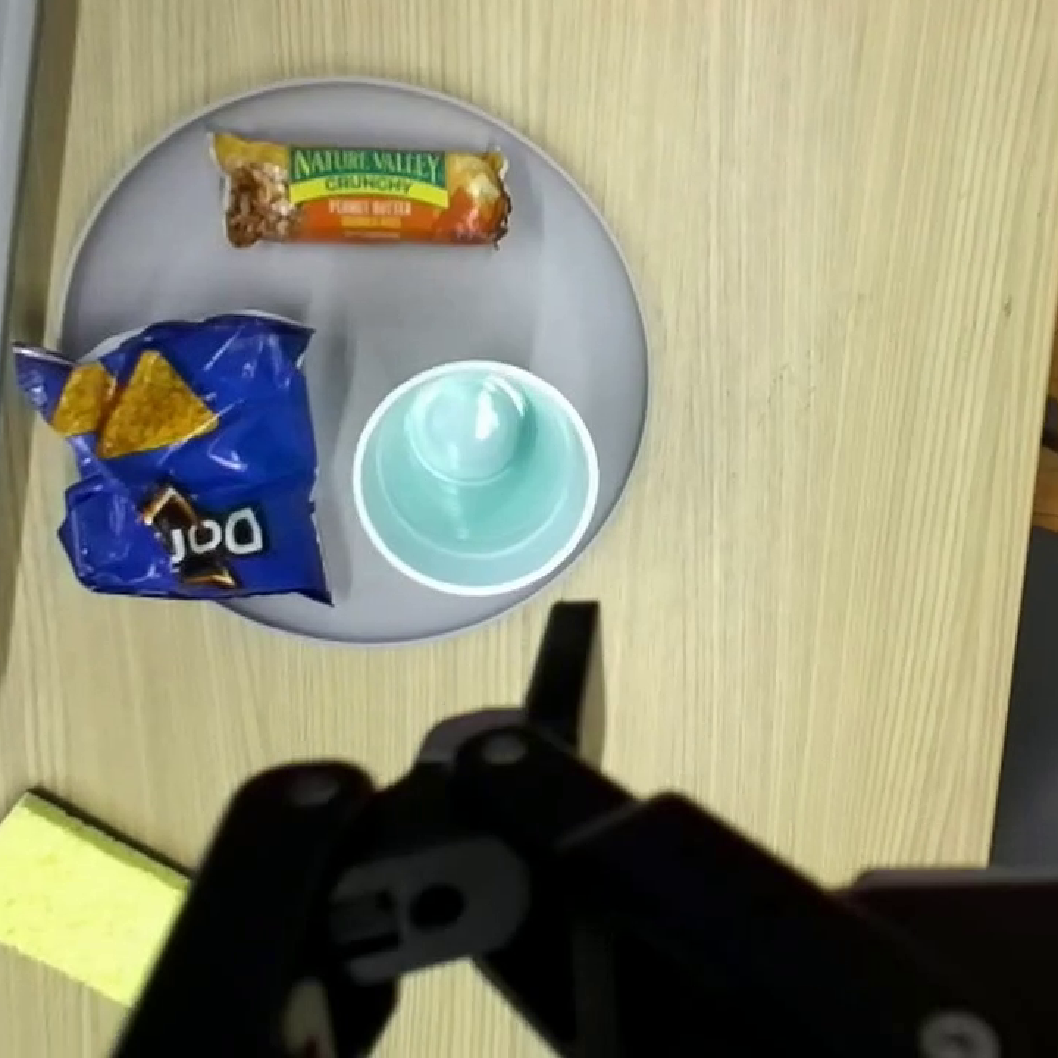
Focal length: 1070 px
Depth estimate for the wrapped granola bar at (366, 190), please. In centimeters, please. about 46.4 centimeters
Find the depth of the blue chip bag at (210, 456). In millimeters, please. about 460 millimeters
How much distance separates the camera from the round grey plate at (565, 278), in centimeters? about 51.3 centimeters
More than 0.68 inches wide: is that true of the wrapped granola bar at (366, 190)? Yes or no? yes
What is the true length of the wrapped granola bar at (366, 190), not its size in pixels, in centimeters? about 11.9 centimeters
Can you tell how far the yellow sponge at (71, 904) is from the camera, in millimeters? about 532 millimeters
